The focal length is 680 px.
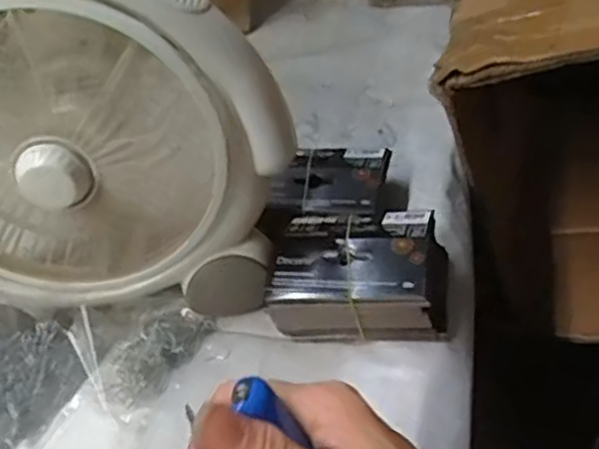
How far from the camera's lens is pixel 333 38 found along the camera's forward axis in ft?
2.376

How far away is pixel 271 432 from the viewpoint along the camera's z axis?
21.1 cm

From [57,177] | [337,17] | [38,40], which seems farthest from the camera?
[337,17]

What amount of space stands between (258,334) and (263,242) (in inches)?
2.51

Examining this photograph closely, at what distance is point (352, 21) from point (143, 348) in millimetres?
459

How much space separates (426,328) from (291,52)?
404 mm

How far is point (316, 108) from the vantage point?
634mm

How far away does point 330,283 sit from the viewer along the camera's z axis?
0.413m

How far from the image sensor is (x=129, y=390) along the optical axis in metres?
0.419

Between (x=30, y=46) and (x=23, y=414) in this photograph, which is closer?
(x=23, y=414)

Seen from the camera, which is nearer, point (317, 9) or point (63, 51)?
point (63, 51)

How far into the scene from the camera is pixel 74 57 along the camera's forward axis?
0.457 metres

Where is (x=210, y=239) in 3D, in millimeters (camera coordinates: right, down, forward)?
(-57, 10, 432)

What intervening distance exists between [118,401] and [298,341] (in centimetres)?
11.7

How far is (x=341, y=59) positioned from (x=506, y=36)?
21.9cm

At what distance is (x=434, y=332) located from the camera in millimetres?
415

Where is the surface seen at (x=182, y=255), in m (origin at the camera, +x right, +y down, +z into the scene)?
(-0.075, 0.020, 0.433)

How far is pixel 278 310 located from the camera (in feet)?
1.403

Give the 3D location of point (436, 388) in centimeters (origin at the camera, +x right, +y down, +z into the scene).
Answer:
(8.1, 9.7, 40.0)

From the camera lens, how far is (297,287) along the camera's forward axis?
419mm

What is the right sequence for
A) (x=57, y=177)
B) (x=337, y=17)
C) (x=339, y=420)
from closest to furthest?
1. (x=339, y=420)
2. (x=57, y=177)
3. (x=337, y=17)
